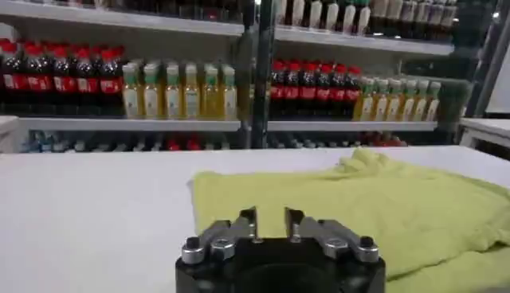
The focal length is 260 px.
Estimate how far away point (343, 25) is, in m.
1.090
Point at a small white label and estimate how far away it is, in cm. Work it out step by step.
Pixel: (151, 95)
Edges: (151, 89), (151, 117)
Size in the image = 117 − 89 = 28 px
Real size ≈ 10.3 cm
Distance = focal length × real size ÷ size in the image = 260 × 10.3 ÷ 28 = 95.6 cm
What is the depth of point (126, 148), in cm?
109.7
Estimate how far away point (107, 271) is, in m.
0.238
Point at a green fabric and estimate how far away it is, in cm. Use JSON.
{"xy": [433, 213], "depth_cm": 38.0}
